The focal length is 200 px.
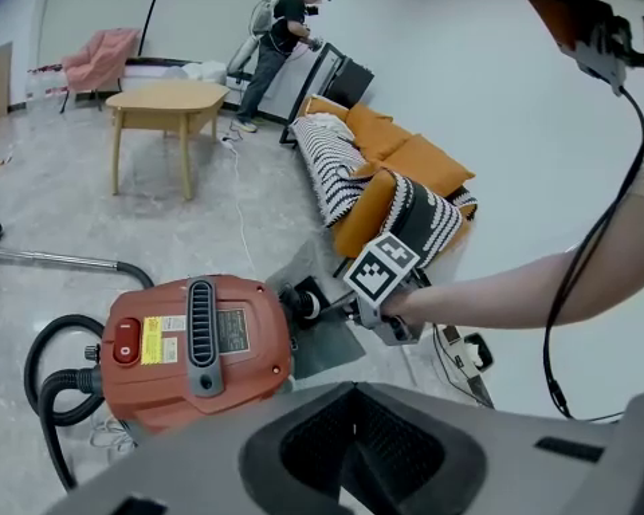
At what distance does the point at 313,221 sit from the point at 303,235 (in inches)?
6.46

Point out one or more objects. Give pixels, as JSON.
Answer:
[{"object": "sofa", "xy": [388, 165]}, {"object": "wooden table", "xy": [165, 105]}]

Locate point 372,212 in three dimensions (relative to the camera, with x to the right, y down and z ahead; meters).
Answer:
(0.185, -0.171, 0.748)

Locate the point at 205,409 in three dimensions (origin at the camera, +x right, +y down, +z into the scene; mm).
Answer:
(-133, 159, 174)

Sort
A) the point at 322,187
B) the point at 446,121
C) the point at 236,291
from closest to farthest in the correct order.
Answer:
the point at 236,291
the point at 322,187
the point at 446,121

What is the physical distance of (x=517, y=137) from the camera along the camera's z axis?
2.487 ft

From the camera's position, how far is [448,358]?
2.586 ft

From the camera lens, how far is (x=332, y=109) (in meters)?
1.660

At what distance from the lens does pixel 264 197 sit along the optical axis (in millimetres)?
1261

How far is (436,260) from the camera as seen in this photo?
119.4cm

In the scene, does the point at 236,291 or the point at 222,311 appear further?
the point at 236,291

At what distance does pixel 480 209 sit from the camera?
37.58 inches

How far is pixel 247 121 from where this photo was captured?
6.805 feet

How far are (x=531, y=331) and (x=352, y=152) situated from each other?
150.0 centimetres

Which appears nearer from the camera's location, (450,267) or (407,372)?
(407,372)

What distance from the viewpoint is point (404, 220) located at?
2.443 ft

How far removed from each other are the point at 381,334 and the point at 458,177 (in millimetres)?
1017

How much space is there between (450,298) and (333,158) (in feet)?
3.432
